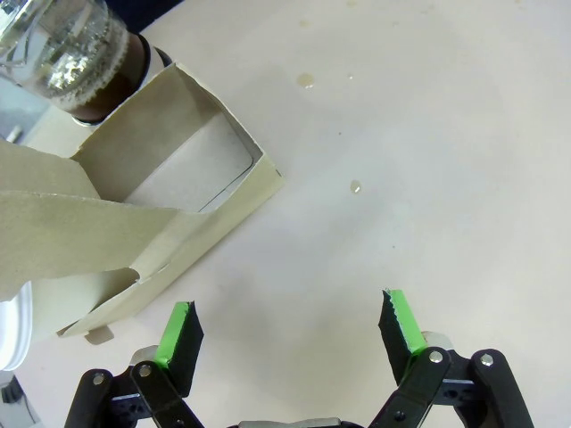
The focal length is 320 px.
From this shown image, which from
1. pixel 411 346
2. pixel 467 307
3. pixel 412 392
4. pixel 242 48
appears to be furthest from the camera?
pixel 242 48

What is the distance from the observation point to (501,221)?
221 millimetres

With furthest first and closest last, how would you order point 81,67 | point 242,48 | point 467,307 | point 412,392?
1. point 242,48
2. point 467,307
3. point 81,67
4. point 412,392

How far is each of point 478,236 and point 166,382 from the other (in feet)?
0.78

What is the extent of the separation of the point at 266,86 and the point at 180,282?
0.17m

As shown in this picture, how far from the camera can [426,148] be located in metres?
0.23

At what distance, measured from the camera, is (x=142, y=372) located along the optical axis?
85mm

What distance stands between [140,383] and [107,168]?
0.18m

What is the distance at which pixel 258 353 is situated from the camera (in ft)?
0.78

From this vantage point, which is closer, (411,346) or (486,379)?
(486,379)

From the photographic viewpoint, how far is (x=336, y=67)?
0.25 metres

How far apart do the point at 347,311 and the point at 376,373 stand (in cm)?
5.7

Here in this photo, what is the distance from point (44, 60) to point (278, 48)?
0.620ft

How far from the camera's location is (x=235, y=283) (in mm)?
245

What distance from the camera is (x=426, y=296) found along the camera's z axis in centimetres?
22.5

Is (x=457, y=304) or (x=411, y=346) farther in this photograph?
(x=457, y=304)

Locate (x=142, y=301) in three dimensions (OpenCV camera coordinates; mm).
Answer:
(-113, 66, 234)

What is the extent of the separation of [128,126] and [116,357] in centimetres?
20.8

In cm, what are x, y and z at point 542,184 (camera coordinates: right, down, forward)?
(22.4, -3.0, 21.7)

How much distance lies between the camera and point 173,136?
23.6cm

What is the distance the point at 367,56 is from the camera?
0.24 m

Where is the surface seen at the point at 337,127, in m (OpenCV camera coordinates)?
(0.041, -0.071, 0.243)

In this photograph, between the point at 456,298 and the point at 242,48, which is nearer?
the point at 456,298
